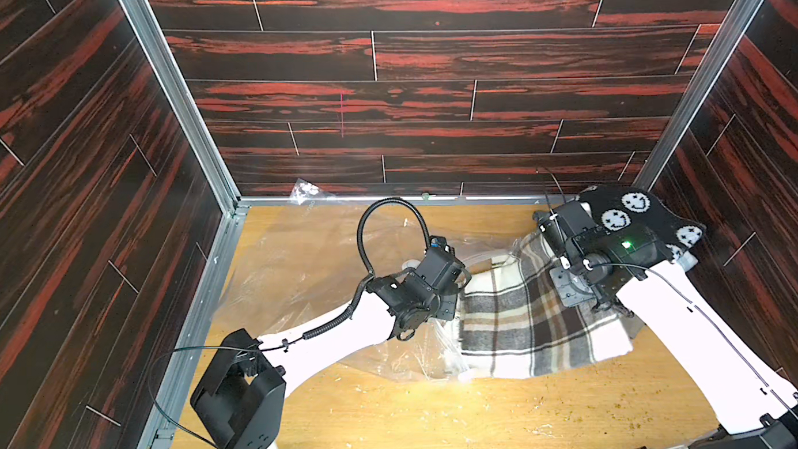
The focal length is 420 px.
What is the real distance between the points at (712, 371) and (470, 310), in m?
0.556
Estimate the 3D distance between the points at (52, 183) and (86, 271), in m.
0.158
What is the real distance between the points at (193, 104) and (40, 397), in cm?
67.7
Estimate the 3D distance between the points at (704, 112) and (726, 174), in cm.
18.1
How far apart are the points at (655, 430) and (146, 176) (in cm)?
116.0
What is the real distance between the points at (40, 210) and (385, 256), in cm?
65.5
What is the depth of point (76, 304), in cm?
70.1
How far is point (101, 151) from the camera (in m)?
0.756
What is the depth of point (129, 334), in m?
0.831
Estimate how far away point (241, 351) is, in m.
0.460
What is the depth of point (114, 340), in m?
0.795
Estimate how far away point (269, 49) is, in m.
0.906
